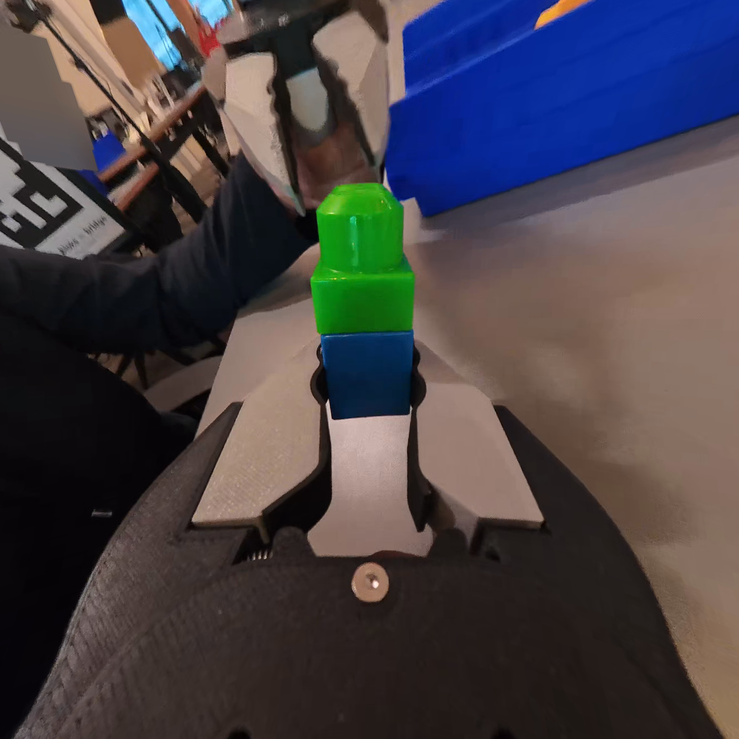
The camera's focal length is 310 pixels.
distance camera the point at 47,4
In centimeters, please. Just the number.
125
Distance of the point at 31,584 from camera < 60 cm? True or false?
true
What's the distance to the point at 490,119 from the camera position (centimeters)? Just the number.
23
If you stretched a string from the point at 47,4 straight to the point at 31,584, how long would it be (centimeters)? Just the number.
218
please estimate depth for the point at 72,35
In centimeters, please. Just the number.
340
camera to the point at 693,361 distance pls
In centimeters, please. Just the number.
15
